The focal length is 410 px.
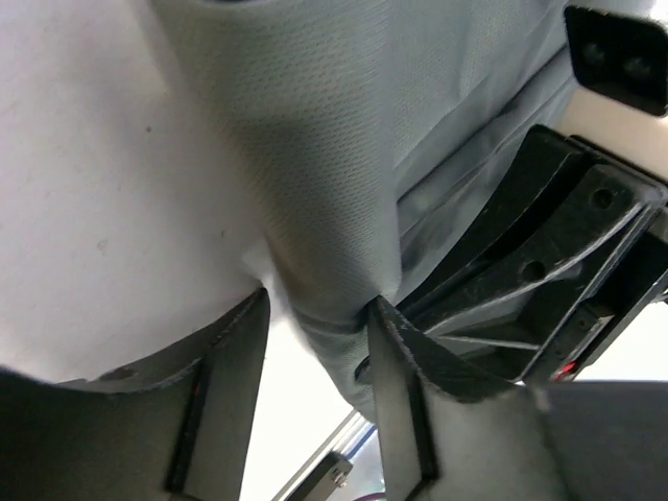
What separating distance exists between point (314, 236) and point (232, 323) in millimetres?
32

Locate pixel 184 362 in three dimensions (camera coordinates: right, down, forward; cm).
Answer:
(-3.0, 2.2, 8.2)

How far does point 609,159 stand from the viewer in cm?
14.9

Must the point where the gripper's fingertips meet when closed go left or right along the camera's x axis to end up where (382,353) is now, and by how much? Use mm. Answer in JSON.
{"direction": "right", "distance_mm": 18}

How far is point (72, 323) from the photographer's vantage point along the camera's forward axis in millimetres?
100

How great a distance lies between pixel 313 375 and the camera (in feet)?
0.74

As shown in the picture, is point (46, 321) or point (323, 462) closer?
point (46, 321)

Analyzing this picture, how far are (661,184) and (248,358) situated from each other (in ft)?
0.50

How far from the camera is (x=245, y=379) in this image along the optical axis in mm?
112

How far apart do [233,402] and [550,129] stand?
0.16m

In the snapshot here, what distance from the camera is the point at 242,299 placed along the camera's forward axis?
144mm

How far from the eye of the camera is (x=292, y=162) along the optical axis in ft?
0.30

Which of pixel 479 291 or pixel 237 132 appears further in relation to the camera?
pixel 479 291

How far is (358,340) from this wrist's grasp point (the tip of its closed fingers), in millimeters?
22

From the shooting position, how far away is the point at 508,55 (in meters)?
0.17

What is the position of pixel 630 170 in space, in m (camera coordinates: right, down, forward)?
(0.106, -0.029, 0.144)

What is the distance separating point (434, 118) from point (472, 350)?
0.10m

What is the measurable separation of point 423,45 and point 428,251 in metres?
0.12

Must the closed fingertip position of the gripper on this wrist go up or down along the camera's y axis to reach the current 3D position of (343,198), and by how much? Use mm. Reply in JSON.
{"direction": "up", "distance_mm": 31}

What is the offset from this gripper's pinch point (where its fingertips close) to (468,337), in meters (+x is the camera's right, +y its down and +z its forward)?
(0.061, 0.017, 0.017)

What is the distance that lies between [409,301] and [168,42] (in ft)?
0.42

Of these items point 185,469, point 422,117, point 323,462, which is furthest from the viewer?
point 323,462

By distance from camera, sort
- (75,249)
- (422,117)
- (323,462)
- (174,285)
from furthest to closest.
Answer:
(323,462)
(422,117)
(174,285)
(75,249)

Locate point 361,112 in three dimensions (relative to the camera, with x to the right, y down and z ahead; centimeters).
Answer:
(0.6, -3.1, 9.0)

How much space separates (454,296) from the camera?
0.531 ft

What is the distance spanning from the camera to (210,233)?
117 millimetres

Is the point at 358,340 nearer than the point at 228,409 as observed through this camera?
No
